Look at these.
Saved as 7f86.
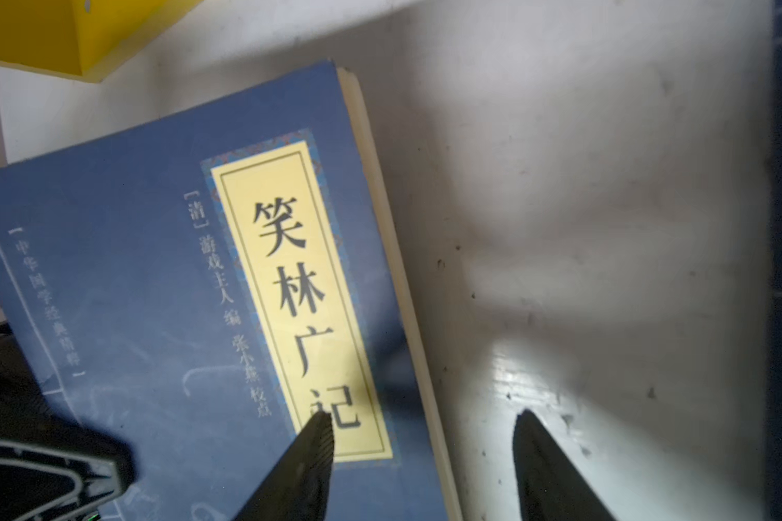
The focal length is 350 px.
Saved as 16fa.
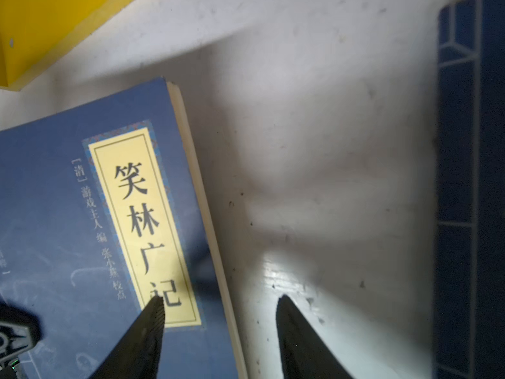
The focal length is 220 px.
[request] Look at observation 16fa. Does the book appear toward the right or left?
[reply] left
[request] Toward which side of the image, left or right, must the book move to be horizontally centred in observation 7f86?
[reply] right
